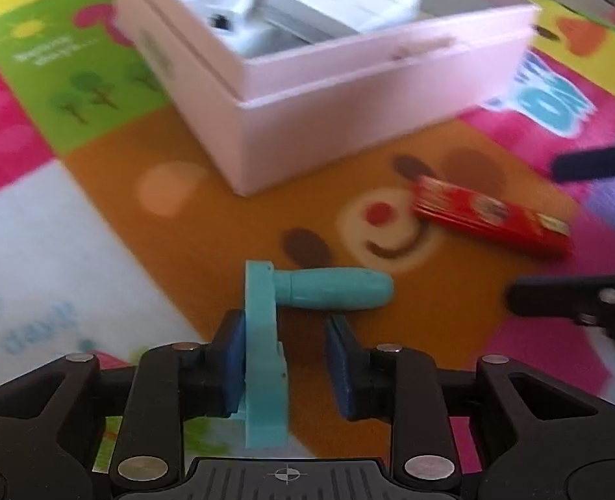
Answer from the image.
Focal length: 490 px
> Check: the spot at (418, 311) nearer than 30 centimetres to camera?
Yes.
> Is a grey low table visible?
No.
